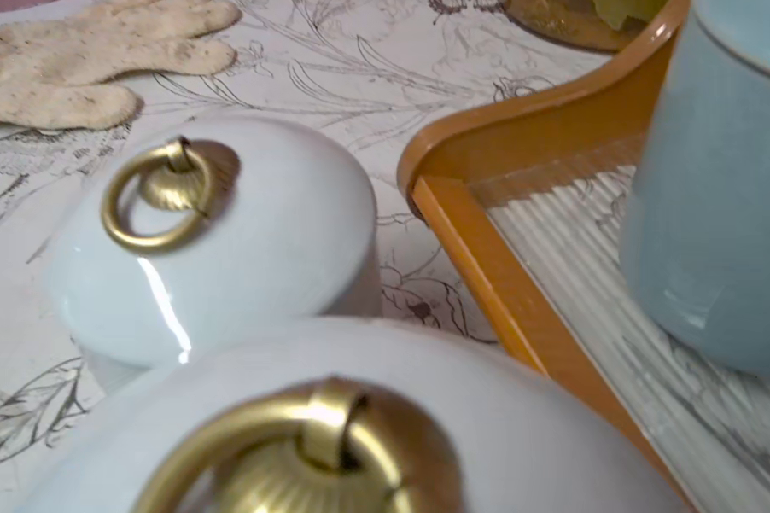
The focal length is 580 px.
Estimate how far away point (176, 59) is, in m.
0.339
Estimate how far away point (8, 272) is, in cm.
23.8
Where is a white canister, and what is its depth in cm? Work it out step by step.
Location: (219, 236)
Endpoints: (48, 286), (372, 192)
Span in pixels = √((372 − 48)² + (286 − 192)²) = 337 px
Actual span ≈ 7.2 cm
Distance = focal length × actual span / span in pixels = 580 × 7.2 / 337 = 12.4 cm
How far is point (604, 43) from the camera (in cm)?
31.1
